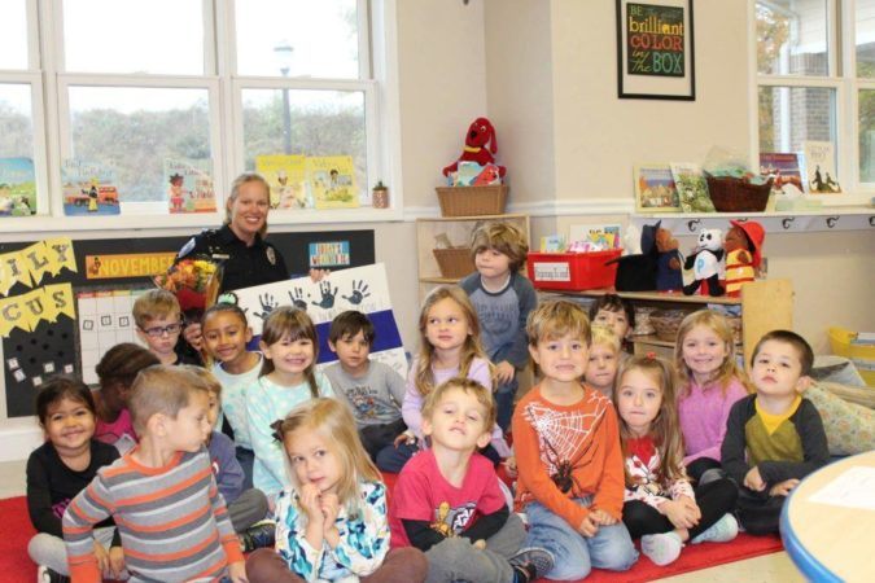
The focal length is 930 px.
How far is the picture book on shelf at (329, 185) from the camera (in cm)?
484.8
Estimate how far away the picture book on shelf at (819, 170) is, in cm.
548.8
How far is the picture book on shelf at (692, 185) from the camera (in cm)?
487.5
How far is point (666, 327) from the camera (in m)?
4.090
